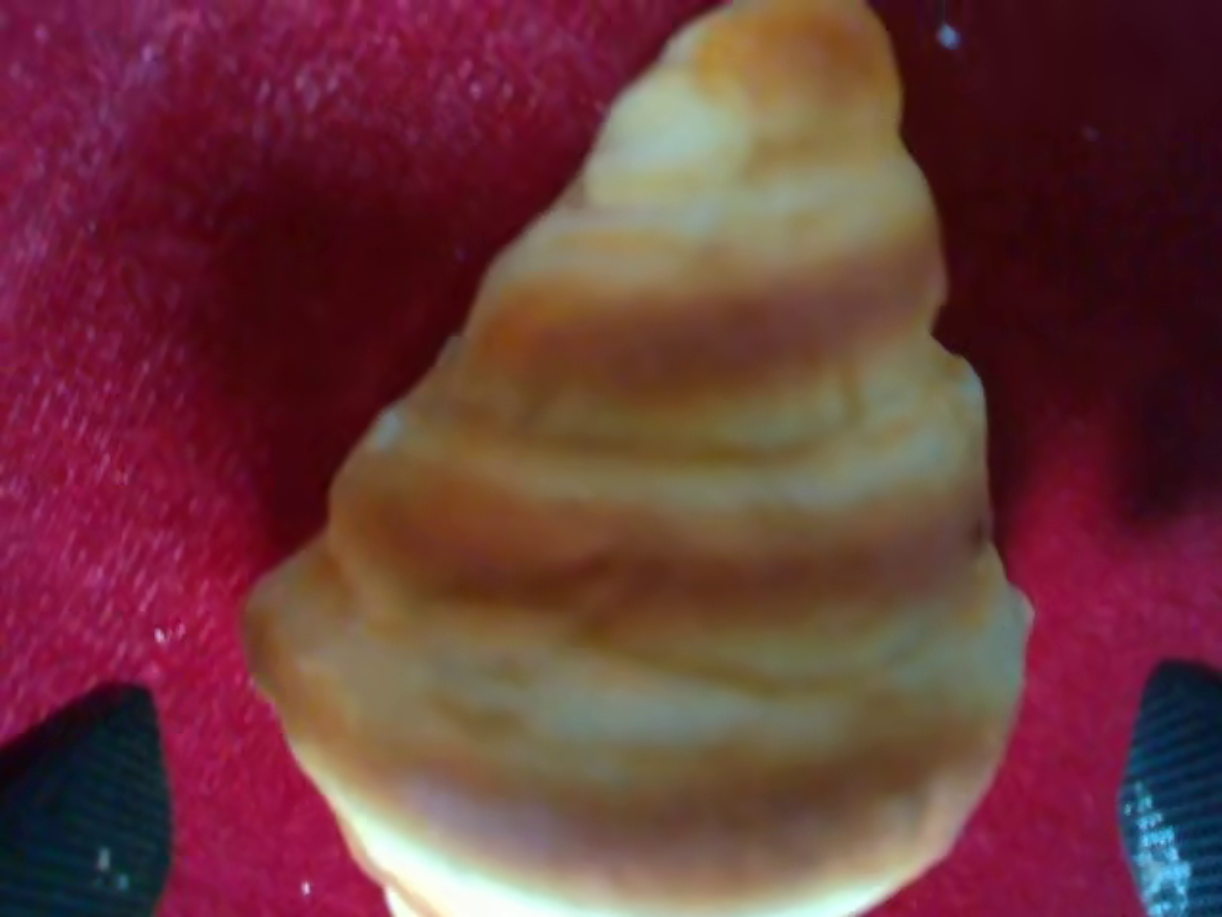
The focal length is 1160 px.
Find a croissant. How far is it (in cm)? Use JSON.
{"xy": [669, 535], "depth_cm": 10.3}
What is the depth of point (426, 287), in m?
0.130
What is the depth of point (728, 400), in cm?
10.3
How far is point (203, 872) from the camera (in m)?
0.175
